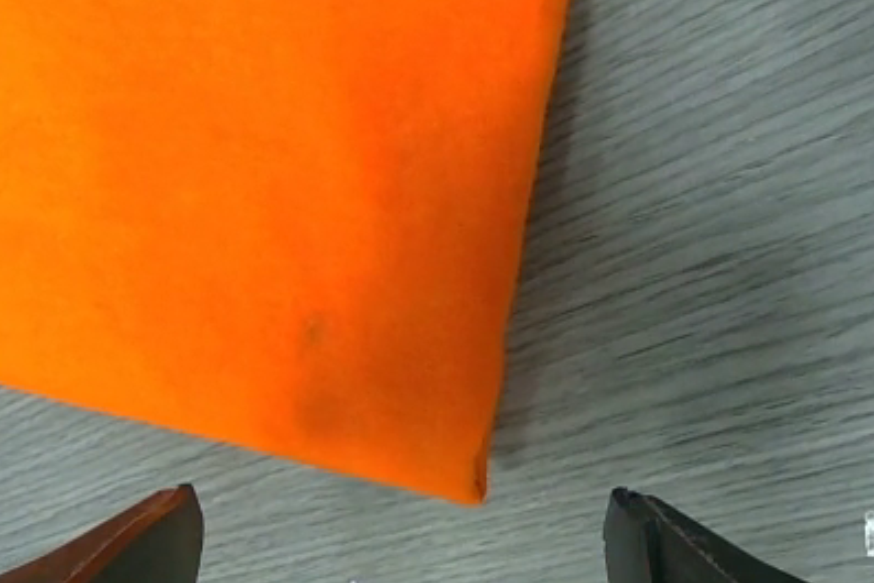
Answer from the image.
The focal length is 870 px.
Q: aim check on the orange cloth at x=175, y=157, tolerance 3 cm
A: No.
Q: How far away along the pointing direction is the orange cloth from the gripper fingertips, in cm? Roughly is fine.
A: 7
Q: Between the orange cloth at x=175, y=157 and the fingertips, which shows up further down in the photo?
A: The fingertips.
